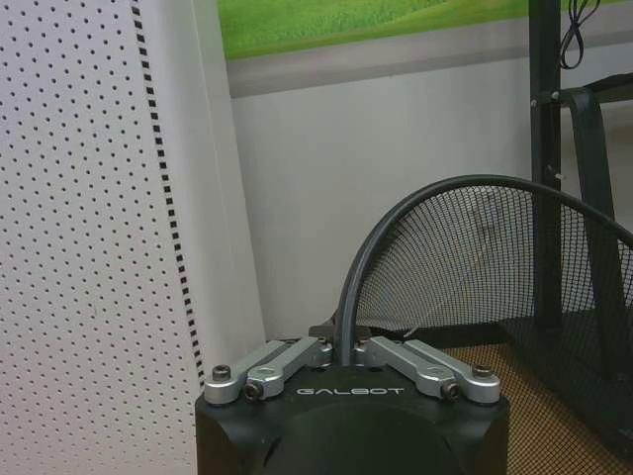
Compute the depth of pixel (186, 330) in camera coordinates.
The depth is 0.486 meters.
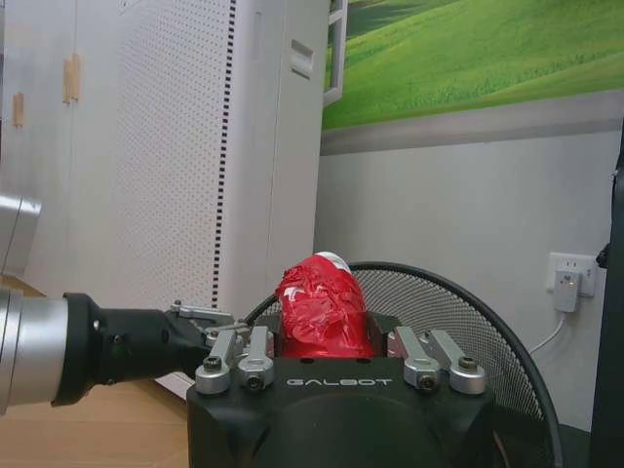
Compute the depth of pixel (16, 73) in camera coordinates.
The depth is 1.892 meters.
